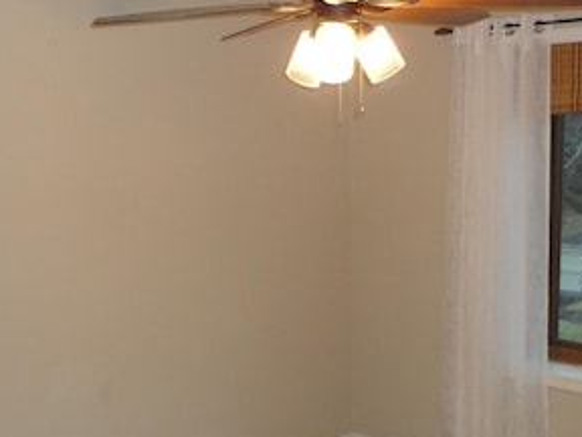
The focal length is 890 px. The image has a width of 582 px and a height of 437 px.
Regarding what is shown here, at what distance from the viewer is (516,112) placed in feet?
13.2

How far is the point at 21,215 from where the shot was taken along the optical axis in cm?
346

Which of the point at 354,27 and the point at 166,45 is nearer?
the point at 354,27

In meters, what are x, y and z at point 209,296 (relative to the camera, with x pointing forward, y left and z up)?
(4.20, 0.39, -0.37)

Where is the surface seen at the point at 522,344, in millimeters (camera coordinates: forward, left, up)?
(4074, -1031, -570)

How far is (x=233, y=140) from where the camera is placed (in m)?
4.27

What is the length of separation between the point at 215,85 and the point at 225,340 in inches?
48.1

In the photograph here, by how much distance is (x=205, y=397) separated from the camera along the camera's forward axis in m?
4.23

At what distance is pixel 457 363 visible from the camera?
14.0 feet

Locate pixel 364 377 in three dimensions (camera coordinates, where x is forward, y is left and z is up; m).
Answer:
(4.95, -0.41, -0.88)

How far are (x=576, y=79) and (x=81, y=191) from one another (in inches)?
85.6

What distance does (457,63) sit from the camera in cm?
419

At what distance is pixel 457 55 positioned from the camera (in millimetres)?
4191

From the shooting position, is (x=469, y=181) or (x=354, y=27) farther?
(x=469, y=181)

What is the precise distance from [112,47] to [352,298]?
78.8 inches

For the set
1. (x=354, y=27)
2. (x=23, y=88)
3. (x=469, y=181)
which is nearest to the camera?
(x=354, y=27)

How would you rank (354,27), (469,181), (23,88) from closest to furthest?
(354,27)
(23,88)
(469,181)

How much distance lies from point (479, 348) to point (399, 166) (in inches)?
41.2

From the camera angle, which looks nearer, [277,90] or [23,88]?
[23,88]

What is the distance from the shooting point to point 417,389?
471 centimetres

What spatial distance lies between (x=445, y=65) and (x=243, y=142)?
1.04 meters

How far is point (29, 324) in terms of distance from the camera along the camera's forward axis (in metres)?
3.52

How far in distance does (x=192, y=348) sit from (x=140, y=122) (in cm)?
110
